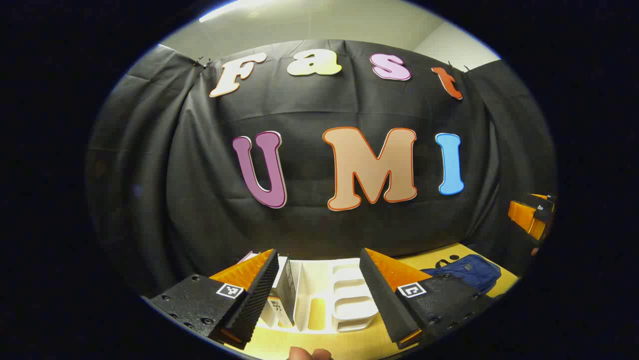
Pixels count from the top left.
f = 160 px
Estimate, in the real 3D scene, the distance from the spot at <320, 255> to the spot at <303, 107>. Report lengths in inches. About 25.3 in
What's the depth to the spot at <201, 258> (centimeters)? About 52.0 cm
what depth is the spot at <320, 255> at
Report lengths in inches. About 22.8 in
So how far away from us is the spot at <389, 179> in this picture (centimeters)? About 53.1 cm
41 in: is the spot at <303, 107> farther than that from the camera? Nope
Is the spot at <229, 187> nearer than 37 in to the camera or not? Yep
